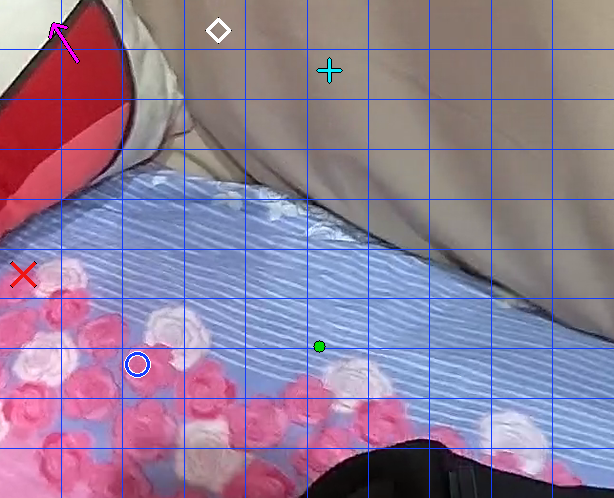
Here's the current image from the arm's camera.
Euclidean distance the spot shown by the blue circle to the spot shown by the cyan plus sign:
18.4 centimeters
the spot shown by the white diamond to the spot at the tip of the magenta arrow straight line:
9.2 centimeters
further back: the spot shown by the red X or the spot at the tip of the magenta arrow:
the spot shown by the red X
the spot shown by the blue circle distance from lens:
31.6 centimeters
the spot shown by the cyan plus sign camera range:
26.7 centimeters
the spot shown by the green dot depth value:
33.6 centimeters
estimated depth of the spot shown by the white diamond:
28.2 centimeters
